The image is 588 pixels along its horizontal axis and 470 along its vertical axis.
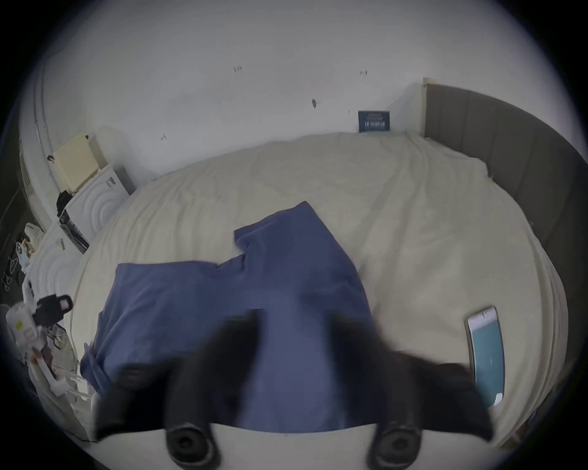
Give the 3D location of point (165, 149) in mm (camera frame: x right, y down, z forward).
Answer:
(-876, -585, 879)

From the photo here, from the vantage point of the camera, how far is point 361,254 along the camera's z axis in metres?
0.25

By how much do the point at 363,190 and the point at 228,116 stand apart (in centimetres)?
83.9

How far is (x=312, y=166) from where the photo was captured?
1.640 feet

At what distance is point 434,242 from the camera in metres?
0.23

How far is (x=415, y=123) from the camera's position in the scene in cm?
65.9

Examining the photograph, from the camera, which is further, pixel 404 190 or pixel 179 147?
pixel 179 147

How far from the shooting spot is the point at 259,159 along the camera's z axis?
0.64m

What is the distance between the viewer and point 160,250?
36.4 centimetres

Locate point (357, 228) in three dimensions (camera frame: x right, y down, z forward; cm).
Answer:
(11.1, -1.3, 29.2)

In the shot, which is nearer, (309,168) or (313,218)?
(313,218)

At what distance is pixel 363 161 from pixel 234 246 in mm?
434

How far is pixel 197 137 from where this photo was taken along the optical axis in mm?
836

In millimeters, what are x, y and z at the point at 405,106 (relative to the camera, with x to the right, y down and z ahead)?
(581, -671, 612)

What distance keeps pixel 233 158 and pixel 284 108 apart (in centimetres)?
36.5

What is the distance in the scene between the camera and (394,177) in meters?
0.38

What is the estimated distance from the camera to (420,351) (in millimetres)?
144

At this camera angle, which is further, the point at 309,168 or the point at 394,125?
the point at 394,125

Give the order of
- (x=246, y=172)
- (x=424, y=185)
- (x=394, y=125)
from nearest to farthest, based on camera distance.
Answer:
(x=424, y=185), (x=246, y=172), (x=394, y=125)

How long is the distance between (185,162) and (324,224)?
3.659 feet

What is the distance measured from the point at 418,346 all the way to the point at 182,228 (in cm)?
54.9

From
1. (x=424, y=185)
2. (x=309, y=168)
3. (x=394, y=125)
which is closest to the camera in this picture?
(x=424, y=185)

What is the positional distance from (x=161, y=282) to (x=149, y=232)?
0.917ft
